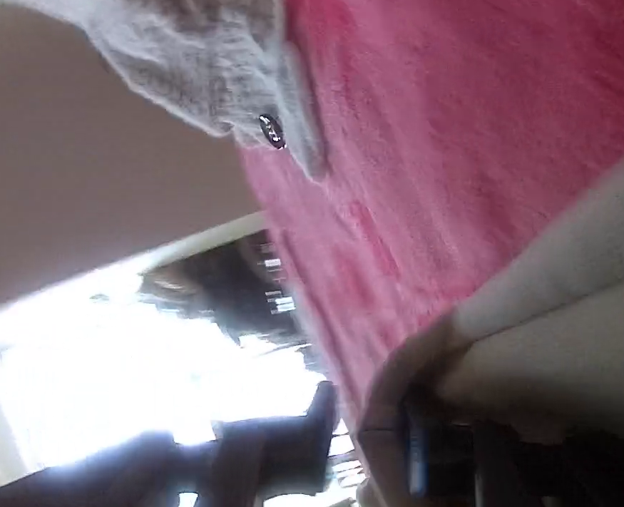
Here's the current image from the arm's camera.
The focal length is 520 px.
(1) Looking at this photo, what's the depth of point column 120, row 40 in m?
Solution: 0.34
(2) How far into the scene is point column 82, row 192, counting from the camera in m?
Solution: 1.45
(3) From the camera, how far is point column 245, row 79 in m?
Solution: 0.32
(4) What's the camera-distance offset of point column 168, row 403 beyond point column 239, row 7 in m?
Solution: 2.71
